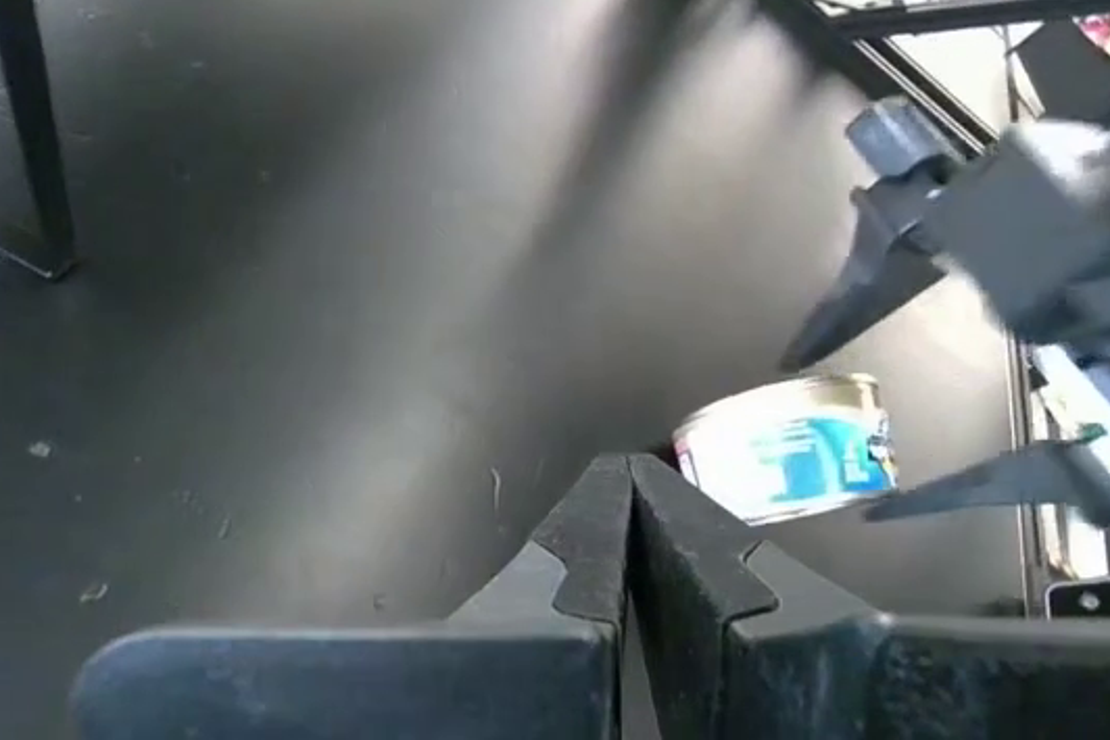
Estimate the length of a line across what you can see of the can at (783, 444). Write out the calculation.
Physical size ≈ 4.4 cm
Edge pixels: (771, 384), (798, 515)
Apparent size = √((798 - 771)² + (515 - 384)²) = 134 px
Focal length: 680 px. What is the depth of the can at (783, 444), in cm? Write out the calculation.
Distance from the camera = focal length · physical size / apparent size = 680 · 4.4 / 134 = 22.3 cm
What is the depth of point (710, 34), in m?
0.487
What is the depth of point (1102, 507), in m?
0.190
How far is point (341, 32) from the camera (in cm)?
31.6
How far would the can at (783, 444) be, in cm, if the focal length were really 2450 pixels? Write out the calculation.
Distance from the camera = focal length · physical size / apparent size = 2450 · 4.4 / 134 = 80.4 cm
